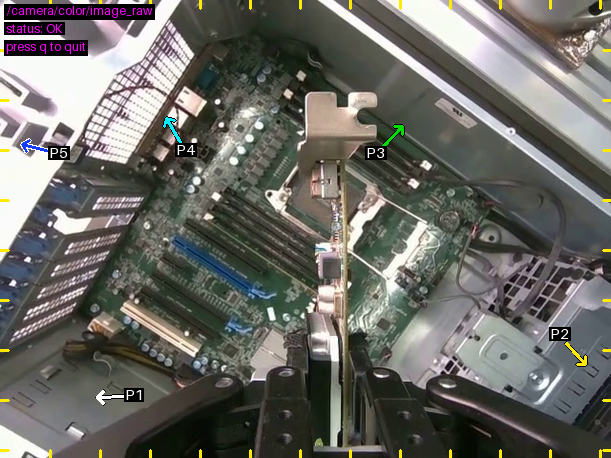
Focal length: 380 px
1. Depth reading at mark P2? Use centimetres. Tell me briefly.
30.8 cm or so.
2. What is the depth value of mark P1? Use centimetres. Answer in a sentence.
Its depth is about 30.1 cm.
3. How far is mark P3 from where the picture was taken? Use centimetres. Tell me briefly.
Somewhere near 34.7 cm.
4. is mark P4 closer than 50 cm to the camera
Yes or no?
Yes.
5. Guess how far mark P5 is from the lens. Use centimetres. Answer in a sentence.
The camera is 33.7 cm from mark P5.
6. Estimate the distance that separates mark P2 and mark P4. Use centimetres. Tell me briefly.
Close to 41.3 cm.
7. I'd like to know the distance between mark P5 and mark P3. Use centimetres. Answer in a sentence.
I'd say 34.7 cm.
